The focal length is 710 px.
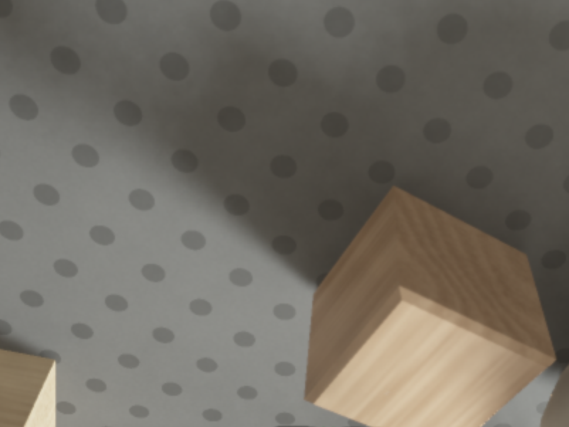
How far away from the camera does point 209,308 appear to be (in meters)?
0.16

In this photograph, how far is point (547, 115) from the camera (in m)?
0.12

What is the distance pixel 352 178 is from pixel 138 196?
0.04 m

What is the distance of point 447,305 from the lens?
113 mm

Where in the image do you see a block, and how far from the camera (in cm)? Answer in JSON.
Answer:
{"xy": [424, 326], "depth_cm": 11.3}

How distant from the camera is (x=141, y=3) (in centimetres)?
12.2

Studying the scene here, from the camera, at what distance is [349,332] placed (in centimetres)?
12.2

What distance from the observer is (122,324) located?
0.17m

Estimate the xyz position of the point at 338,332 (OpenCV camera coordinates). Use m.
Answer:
(0.010, 0.022, 0.127)

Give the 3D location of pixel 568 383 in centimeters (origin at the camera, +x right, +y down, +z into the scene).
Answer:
(5.5, 3.3, 13.1)

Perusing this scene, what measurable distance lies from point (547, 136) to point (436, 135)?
2.0 cm

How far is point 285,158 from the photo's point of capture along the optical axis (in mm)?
136

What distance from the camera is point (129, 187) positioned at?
0.469 ft
